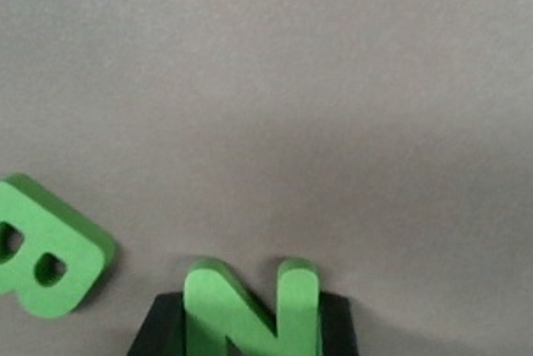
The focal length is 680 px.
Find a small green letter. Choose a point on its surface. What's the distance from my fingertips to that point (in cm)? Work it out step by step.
Where the fingertips would meet: at (251, 355), depth ≈ 16.4 cm
Small green letter: at (25, 244), depth ≈ 15.1 cm
Forward = object depth - fingertip depth = 15.1 - 16.4 = -1.3 cm
Right of the fingertips ≈ -4.9 cm
Down from the fingertips ≈ -3.0 cm
Straight-line distance = √(forward² + right² + down²) = √((-1.3)² + (-4.9)² + (-3.0)²) = 5.9 cm
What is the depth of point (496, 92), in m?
0.151
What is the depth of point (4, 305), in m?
0.160
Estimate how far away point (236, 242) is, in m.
0.156
